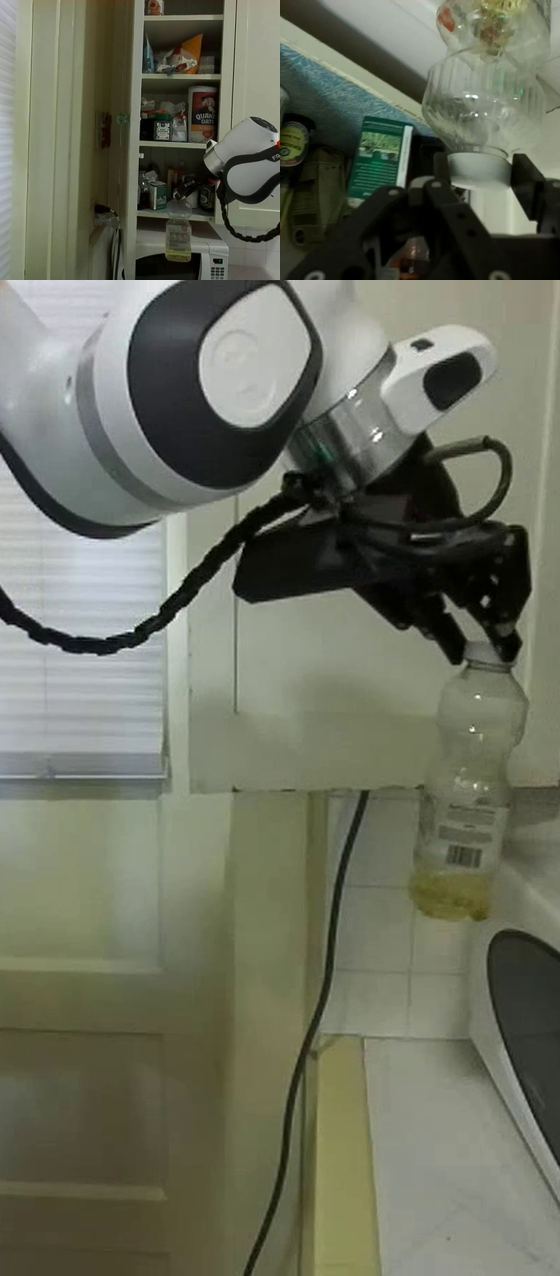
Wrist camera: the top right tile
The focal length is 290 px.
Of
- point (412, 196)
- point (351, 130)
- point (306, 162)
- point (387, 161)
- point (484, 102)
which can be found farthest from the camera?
point (306, 162)

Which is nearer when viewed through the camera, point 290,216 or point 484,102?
point 484,102

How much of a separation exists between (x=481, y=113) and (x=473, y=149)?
0.068 ft

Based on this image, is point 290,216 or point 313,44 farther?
point 290,216

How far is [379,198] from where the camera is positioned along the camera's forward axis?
115mm

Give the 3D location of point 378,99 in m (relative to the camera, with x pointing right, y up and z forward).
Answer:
(-0.050, 0.050, 0.347)

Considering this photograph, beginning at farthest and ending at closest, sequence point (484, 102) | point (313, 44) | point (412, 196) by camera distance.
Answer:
point (313, 44), point (484, 102), point (412, 196)

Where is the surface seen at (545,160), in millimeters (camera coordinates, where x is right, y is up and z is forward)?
(160, -26, 361)

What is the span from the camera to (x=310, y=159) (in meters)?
0.50

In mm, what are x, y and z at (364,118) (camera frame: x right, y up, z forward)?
(-74, 29, 388)

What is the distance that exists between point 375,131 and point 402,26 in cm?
13.9

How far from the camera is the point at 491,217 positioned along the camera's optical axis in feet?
1.44

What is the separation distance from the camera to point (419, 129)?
1.348 feet

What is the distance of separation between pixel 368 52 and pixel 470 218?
0.37m

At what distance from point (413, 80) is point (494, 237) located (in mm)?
398

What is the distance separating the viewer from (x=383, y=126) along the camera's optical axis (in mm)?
386

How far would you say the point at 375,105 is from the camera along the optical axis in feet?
1.19

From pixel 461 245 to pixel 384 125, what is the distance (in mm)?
316

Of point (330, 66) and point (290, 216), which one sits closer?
point (330, 66)

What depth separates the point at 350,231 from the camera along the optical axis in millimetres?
95

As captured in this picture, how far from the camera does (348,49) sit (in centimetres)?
41.7

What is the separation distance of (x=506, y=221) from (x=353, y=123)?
0.26 m

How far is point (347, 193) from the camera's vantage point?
0.35 meters
